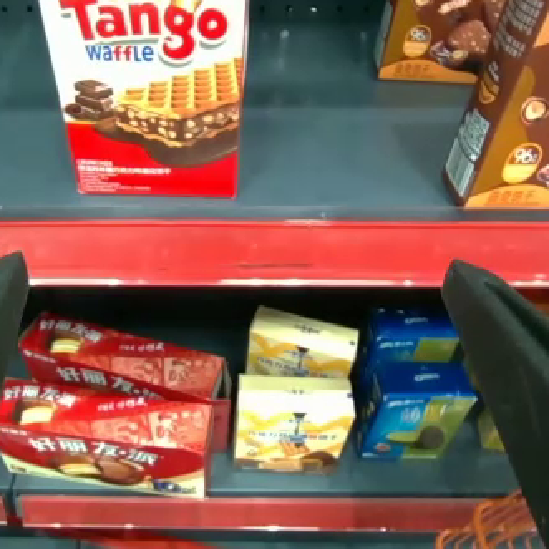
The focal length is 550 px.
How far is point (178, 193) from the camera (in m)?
0.360
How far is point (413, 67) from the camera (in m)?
0.475
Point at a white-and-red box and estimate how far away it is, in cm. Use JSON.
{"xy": [143, 83], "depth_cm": 31.6}
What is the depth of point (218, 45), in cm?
30.0
